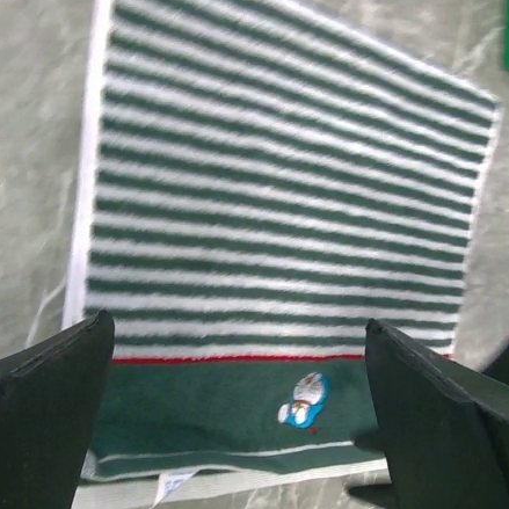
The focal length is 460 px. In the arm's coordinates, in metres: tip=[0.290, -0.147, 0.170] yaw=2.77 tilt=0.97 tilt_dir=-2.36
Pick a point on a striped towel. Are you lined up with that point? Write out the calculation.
Striped towel: at (278, 176)
Where the gripper would land, going straight down: (120, 293)
Gap right in the picture ≈ 0.113 m
Gap up in the picture ≈ 0.083 m
Picture right, in the arm's axes = (cos(yaw), sin(yaw)) = (cos(2.77), sin(2.77)) = (-0.932, 0.363)
Picture up, in the arm's axes = (-sin(yaw), cos(yaw)) = (-0.363, -0.932)
Move = gap right × picture right + gap up × picture up = 0.113 × (-0.932, 0.363) + 0.083 × (-0.363, -0.932) = (-0.135, -0.036) m
Target = tip + move = (0.290, -0.147) + (-0.135, -0.036) = (0.155, -0.183) m
Distance to move = √((-0.135)² + (-0.036)²) = 0.140 m
Lined up (within 0.02 m)? 0.140 ≥ 0.02, so no
